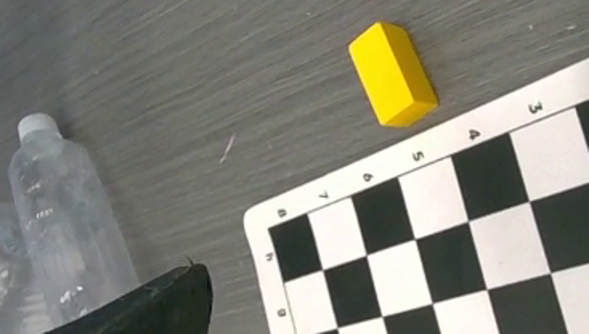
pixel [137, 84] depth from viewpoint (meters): 0.574
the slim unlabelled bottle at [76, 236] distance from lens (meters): 0.540
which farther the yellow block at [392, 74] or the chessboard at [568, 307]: yellow block
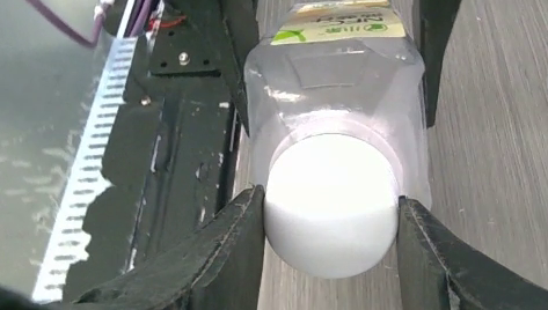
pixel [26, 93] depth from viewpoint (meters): 0.499
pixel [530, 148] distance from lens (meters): 0.371
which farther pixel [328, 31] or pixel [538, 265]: pixel [538, 265]
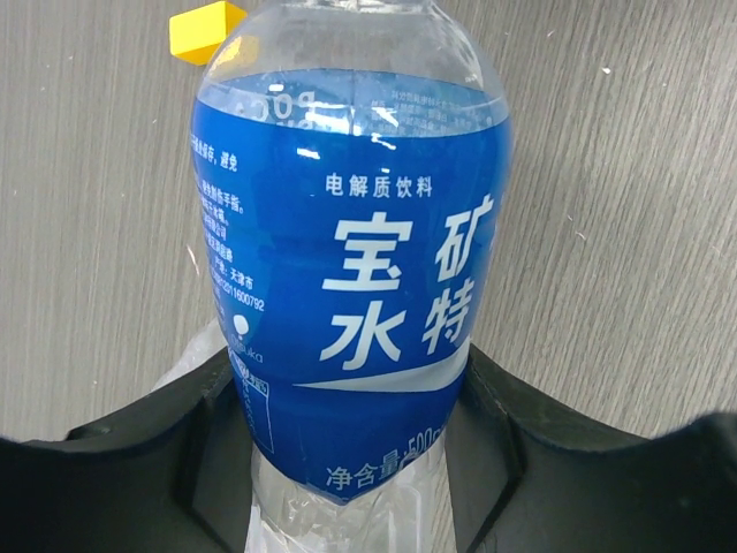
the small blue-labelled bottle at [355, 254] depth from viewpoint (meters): 0.076
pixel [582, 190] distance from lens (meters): 0.243
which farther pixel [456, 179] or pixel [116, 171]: pixel [116, 171]
